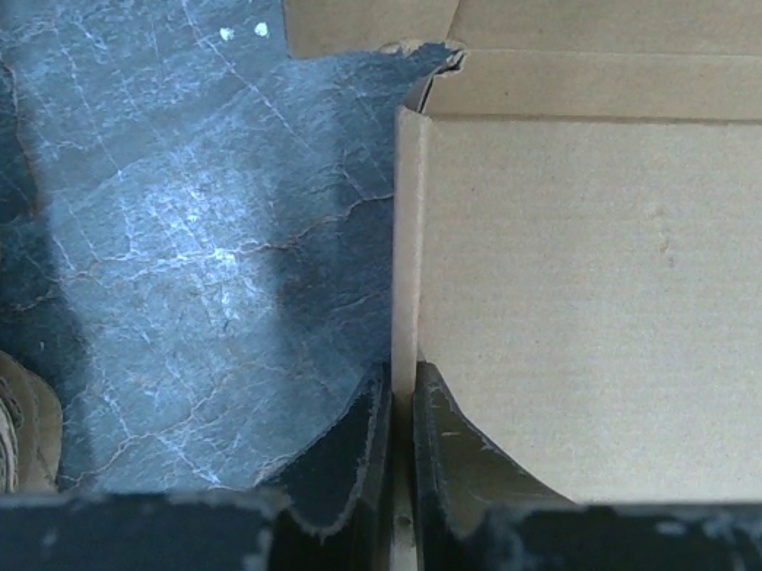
To be level with the box seen at (708,235), the gripper must still advance 2.7 cm.
Lining my fingers up with the box seen at (708,235) takes a sideways move of 7.4 cm right.
